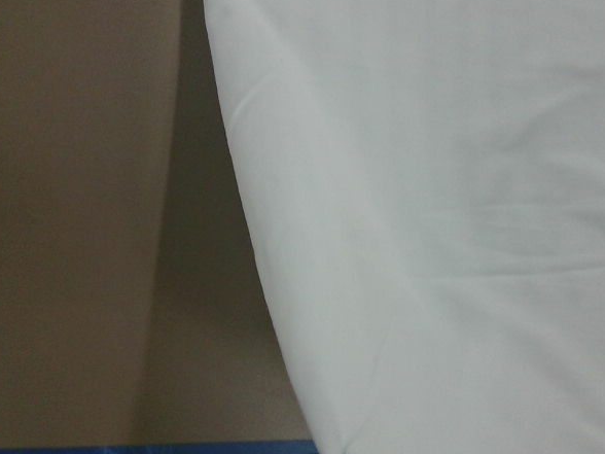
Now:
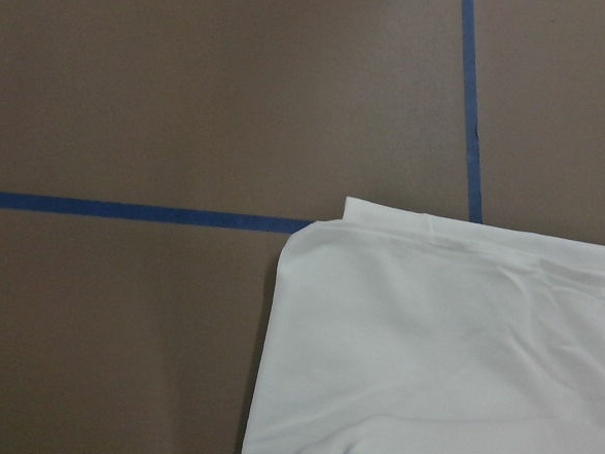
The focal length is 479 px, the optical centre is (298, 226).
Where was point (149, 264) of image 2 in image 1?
out of view
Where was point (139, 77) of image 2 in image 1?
out of view
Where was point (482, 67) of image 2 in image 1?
out of view
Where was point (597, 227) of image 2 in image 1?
out of view
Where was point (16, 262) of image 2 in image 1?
out of view
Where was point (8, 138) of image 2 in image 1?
out of view
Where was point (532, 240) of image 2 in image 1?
out of view
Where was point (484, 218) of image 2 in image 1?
out of view
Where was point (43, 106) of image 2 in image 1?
out of view
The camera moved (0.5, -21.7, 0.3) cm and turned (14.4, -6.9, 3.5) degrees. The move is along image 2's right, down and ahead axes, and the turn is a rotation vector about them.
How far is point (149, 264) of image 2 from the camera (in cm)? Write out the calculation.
Same point in image 1: out of view, so can't triangulate
Depth by eye ≈ 28.4 cm
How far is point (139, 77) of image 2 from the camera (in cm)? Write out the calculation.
Same point in image 1: out of view, so can't triangulate
Depth by eye ≈ 31.4 cm
